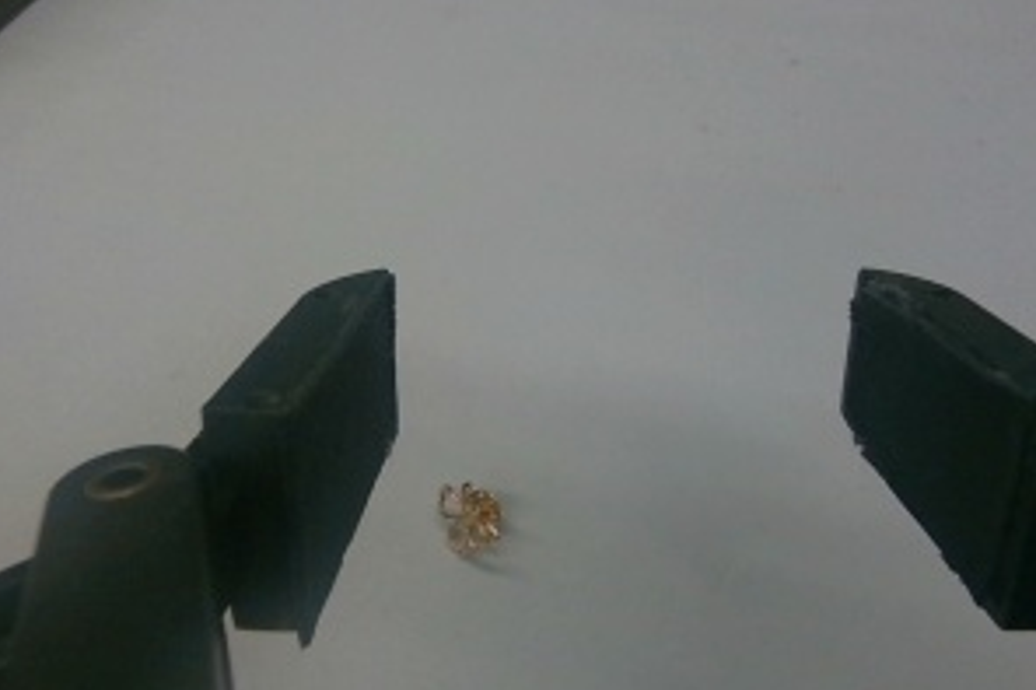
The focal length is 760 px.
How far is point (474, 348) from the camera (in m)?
0.226
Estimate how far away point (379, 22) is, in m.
0.331
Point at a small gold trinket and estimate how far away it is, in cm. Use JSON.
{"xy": [470, 520], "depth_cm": 18.7}
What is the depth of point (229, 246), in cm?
25.7
